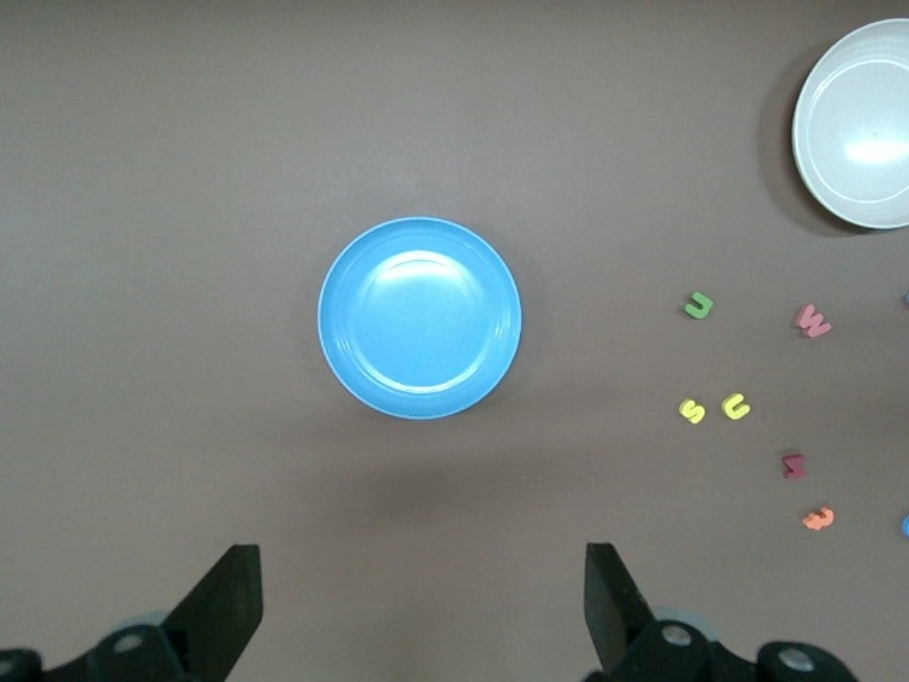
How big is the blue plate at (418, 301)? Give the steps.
Physical size ≈ 19.7 cm
Edge pixels: (318, 318), (520, 318)
Size in the image = 520 - 318 = 202 px
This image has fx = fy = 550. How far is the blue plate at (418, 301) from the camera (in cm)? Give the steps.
Depth = focal length * physical size / size in the image = 550 * 19.7 / 202 = 53.6 cm
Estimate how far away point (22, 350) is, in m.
0.544
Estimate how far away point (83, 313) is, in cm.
54.3
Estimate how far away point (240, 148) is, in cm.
53.2
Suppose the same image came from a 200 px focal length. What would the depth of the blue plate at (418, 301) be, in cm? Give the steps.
Depth = focal length * physical size / size in the image = 200 * 19.7 / 202 = 19.5 cm
